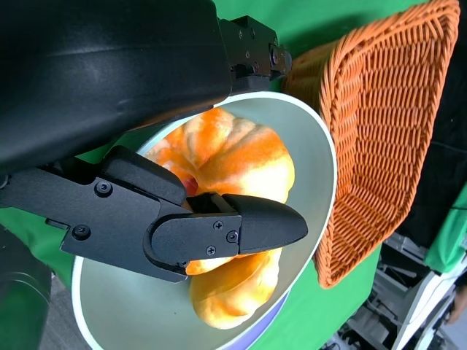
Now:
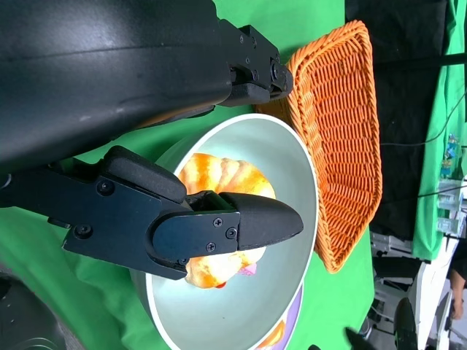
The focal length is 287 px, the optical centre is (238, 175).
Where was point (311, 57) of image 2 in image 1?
[368, 45]
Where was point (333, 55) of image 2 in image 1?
[401, 38]
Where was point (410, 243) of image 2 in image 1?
[425, 251]
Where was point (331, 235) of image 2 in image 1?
[337, 244]
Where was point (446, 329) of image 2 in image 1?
[433, 328]
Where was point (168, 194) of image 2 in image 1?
on the gripper
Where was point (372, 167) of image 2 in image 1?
[407, 180]
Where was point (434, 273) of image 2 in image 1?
[441, 281]
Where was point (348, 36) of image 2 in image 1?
[430, 17]
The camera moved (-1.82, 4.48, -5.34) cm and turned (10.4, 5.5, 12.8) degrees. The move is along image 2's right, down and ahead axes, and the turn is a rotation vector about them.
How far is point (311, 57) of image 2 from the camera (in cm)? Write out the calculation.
Match in image 1: (368, 45)
Lens distortion: small
Corrected for the turn = (368, 45) rotated by (-10.4, -5.5, -12.8) degrees = (306, 87)
Shift in y = 87 - 57 = 30 px
Pixels from centre = 87 - 175 = -88 px
Depth = (focal length × move down - pixels from centre × move ahead) / shift = (287 × 4.48 - (-88) × (-5.34)) / 30 = (1285.76 - 469.92) / 30 = 815.84 / 30 = 27.2 cm
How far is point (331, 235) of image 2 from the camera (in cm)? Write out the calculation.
Match in image 1: (337, 244)
Lens distortion: small
Corrected for the turn = (337, 244) rotated by (-10.4, -5.5, -12.8) degrees = (331, 277)
Shift in y = 277 - 235 = 42 px
Pixels from centre = 277 - 175 = 102 px
Depth = (focal length × move down - pixels from centre × move ahead) / shift = (287 × 4.48 - 102 × (-5.34)) / 42 = (1285.76 - (-544.68)) / 42 = 1830.44 / 42 = 43.6 cm
